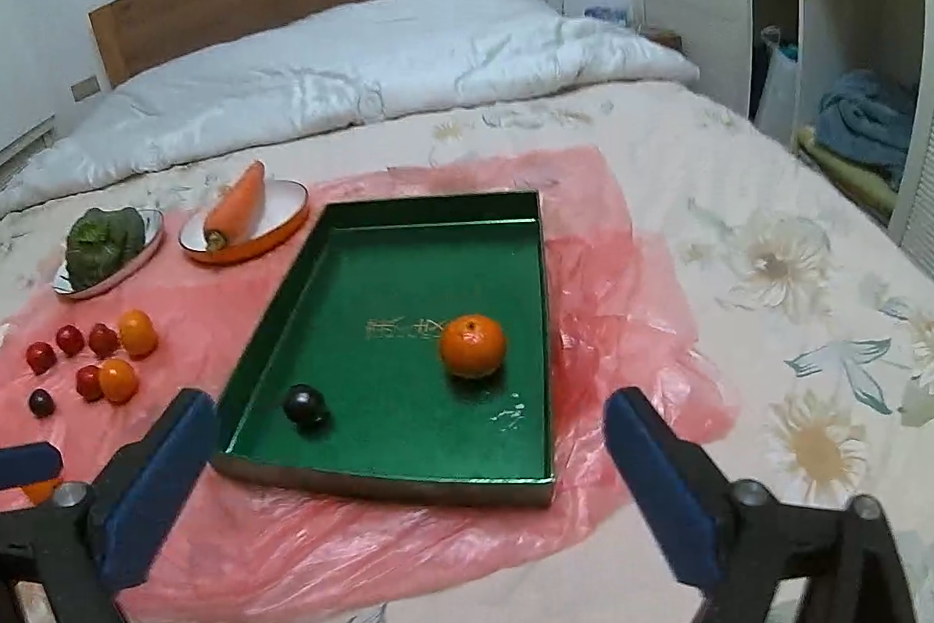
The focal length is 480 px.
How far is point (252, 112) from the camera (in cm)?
92.3
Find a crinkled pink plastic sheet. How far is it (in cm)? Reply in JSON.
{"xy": [244, 553], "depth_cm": 23.3}
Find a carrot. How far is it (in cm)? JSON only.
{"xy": [235, 214], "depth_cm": 53.6}
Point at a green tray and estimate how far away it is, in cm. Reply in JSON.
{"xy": [352, 324], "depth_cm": 39.3}
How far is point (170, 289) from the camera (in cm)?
49.5
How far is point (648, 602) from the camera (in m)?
0.172
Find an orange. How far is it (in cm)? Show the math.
Position in the image: (474, 345)
Edge pixels: (438, 346), (506, 346)
Size in pixels = 506 - 438 = 68 px
Physical size ~ 4.4 cm
Distance from the camera = focal length * physical size / size in pixels = 480 * 4.4 / 68 = 31.1 cm
